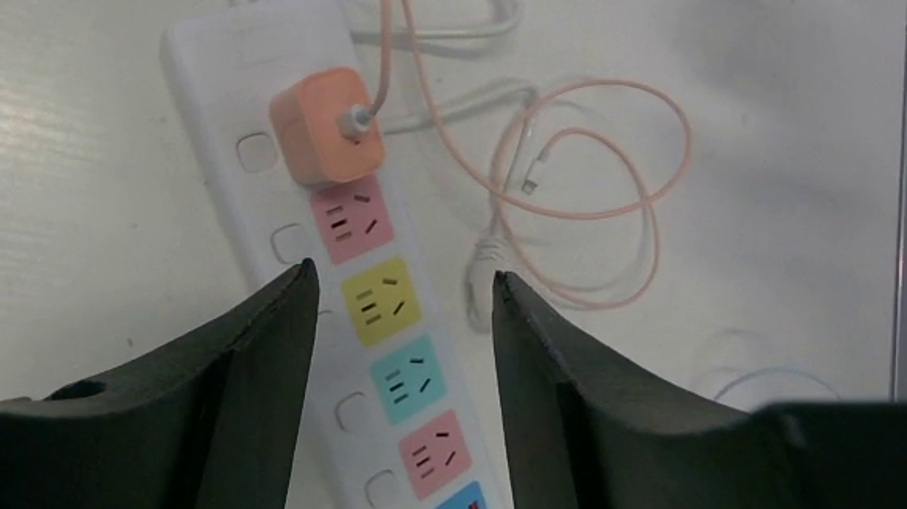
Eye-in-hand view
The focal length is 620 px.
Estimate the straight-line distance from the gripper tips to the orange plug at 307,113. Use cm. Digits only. 10.3
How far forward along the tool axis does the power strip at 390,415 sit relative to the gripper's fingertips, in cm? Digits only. 2.9
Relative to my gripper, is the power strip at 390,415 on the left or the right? left
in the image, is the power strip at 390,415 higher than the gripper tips no
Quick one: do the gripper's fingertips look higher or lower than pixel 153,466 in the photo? higher
